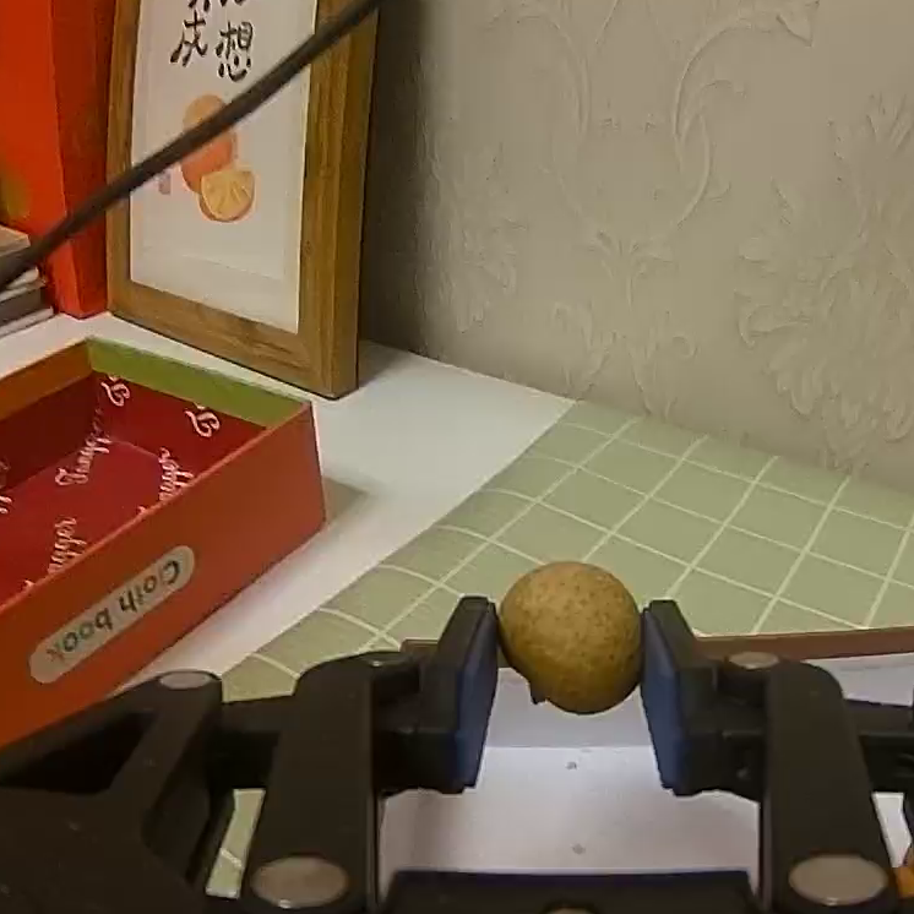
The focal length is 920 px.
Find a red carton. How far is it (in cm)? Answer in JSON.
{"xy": [26, 64], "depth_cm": 55.3}
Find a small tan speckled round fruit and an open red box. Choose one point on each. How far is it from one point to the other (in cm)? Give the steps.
Small tan speckled round fruit: at (567, 635), depth ≈ 14.4 cm
Open red box: at (20, 543), depth ≈ 36.6 cm
Difference across the image ≈ 25.8 cm
Depth difference = 36.6 − 14.4 = 22.2 cm
Distance = √(difference across the image² + depth difference²) = √(25.8² + 22.2²) = 34.0 cm
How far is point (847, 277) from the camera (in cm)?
41.9
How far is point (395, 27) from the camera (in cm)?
49.8
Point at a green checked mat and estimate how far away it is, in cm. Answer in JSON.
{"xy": [718, 518], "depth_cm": 39.5}
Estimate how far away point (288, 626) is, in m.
0.334
